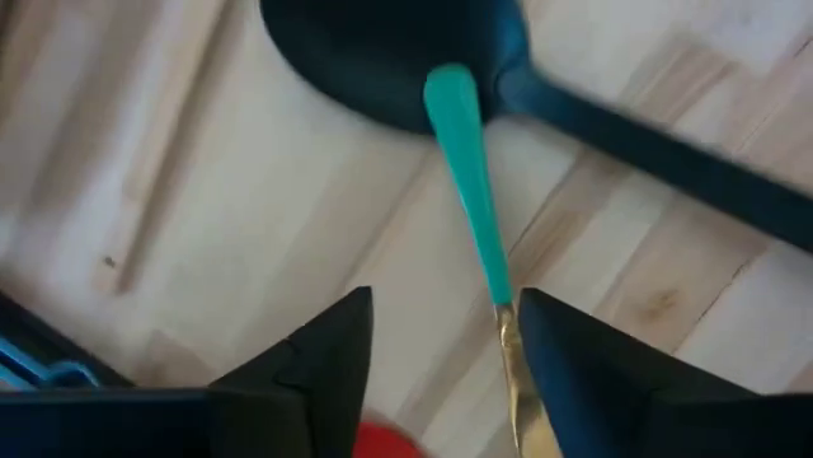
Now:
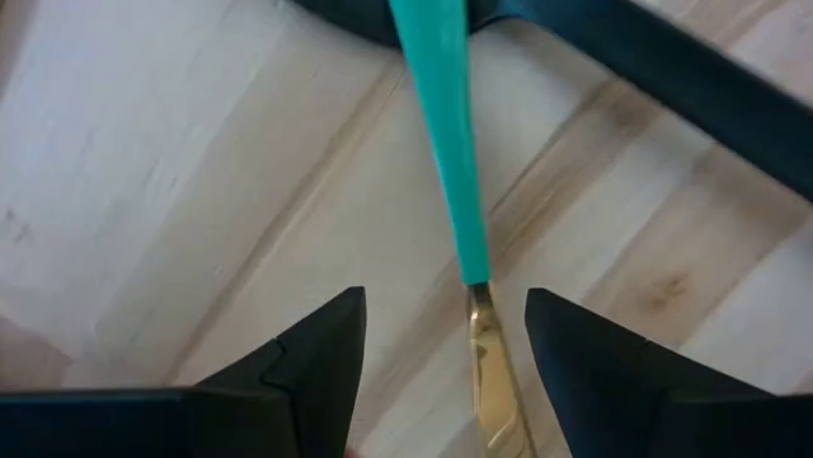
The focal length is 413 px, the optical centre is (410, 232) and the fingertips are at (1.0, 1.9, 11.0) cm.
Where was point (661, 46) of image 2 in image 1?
[617, 126]
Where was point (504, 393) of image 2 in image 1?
[531, 393]
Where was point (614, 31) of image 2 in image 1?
[583, 117]
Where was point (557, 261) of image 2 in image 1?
[566, 283]
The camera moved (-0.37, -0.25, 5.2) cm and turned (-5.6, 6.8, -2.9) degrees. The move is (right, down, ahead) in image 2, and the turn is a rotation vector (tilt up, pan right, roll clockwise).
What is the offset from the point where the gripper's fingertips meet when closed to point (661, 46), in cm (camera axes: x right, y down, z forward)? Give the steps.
Same point in image 1: (617, 126)
Lens distortion: small
With the camera's turn undone = (617, 126) rotated by (5.6, -6.8, 2.9) degrees = (570, 98)
Parallax in x = 570 - 661 = -91 px
Pixels from centre = 570 - 410 = 160 px
Depth = (focal length * move right - pixels from centre * move ahead) / parallax = (413 * (-0.37) - 160 * 5.2) / (-91) = (-152.81 - 832) / (-91) = -984.81 / (-91) = 10.8 cm
Right of the camera = (x - centre x) * depth / focal length = (661 - 410) * 10.8 / 413 = 6.6 cm
Down from the camera = (y - centre y) * depth / focal length = (46 - 232) * 10.8 / 413 = -4.9 cm
Offset = (right, down, depth) - fingertips = (6.6, -4.9, 10.8) - (1.0, 1.9, 11.0) = (5.6, -6.8, -0.2) cm
Between the fingers? no
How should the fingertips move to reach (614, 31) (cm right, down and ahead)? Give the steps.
Same point in image 1: (583, 117)
Lens distortion: small
With the camera's turn undone = (583, 117) rotated by (5.6, -6.8, 2.9) degrees = (539, 86)
Parallax in x = 539 - 614 = -75 px
Pixels from centre = 539 - 410 = 129 px
Depth = (focal length * move right - pixels from centre * move ahead) / parallax = (413 * (-0.37) - 129 * 5.2) / (-75) = (-152.81 - 670.8) / (-75) = -823.61 / (-75) = 11.0 cm
Right of the camera = (x - centre x) * depth / focal length = (614 - 410) * 11.0 / 413 = 5.4 cm
Down from the camera = (y - centre y) * depth / focal length = (31 - 232) * 11.0 / 413 = -5.4 cm
Offset = (right, down, depth) - fingertips = (5.4, -5.4, 11.0) - (1.0, 1.9, 11.0) = (4.4, -7.3, 0.0) cm
Between the fingers? no
